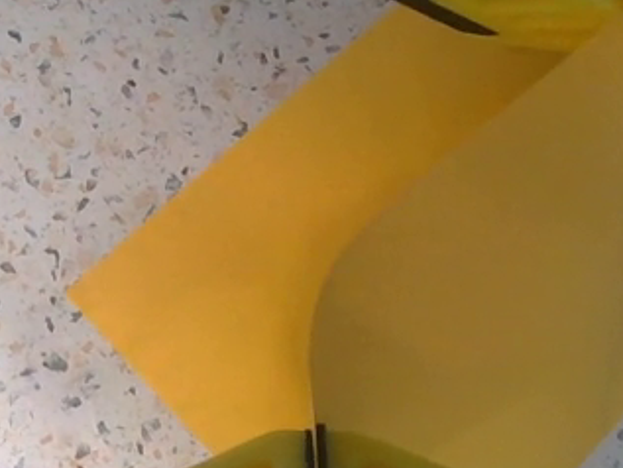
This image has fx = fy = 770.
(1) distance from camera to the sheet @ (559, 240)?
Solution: Roughly 15.1 centimetres.
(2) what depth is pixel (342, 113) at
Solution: Roughly 16.4 centimetres.
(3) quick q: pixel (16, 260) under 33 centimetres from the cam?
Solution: Yes.
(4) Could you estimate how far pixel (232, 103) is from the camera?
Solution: Roughly 15.9 centimetres.
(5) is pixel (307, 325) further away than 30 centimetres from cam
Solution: No.
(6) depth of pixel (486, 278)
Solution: Roughly 15.3 centimetres.
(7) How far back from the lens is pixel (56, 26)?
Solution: Roughly 15.2 centimetres.
